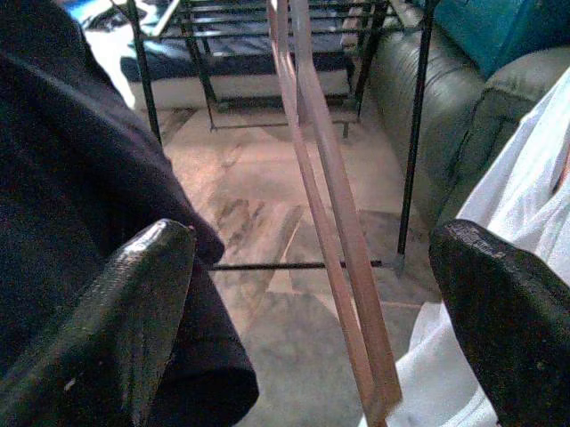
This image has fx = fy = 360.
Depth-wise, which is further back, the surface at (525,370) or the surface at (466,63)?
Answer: Looks like the surface at (466,63).
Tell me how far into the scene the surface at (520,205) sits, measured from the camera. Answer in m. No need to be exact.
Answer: I'd say 0.29 meters.
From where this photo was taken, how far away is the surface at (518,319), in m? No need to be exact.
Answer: About 0.07 meters.
